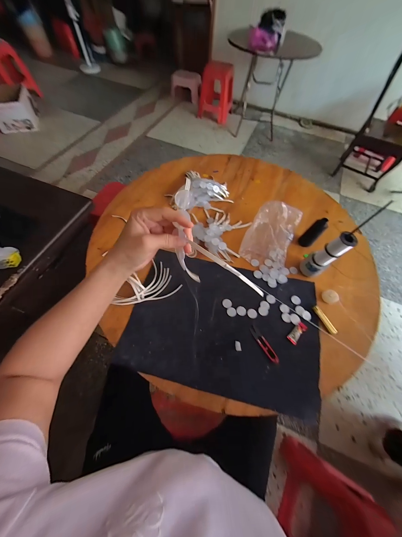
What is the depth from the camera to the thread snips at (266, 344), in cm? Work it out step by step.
Edge pixels: (251, 326), (277, 364)
Real span across the view ≈ 12.1 cm
Span in the image = √((277 - 251)² + (364 - 326)²) = 46 px
Focal length ≈ 190 px
Depth = focal length × real span / span in the image = 190 × 12.1 / 46 = 50.0 cm
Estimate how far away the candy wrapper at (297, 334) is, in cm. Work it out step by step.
Edge pixels: (303, 323), (290, 342)
Real span across the view ≈ 6.2 cm
Span in the image = √((303 - 290)² + (342 - 323)²) = 23 px
Depth = focal length × real span / span in the image = 190 × 6.2 / 23 = 51.2 cm
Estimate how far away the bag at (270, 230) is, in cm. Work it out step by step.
Edge pixels: (281, 201), (258, 266)
Real span across the view ≈ 22.6 cm
Span in the image = √((281 - 258)² + (266 - 201)²) = 69 px
Depth = focal length × real span / span in the image = 190 × 22.6 / 69 = 62.2 cm
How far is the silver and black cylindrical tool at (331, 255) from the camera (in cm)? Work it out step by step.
Edge pixels: (302, 274), (353, 234)
Real span across the view ≈ 18.5 cm
Span in the image = √((353 - 302)² + (274 - 234)²) = 65 px
Depth = focal length × real span / span in the image = 190 × 18.5 / 65 = 54.1 cm
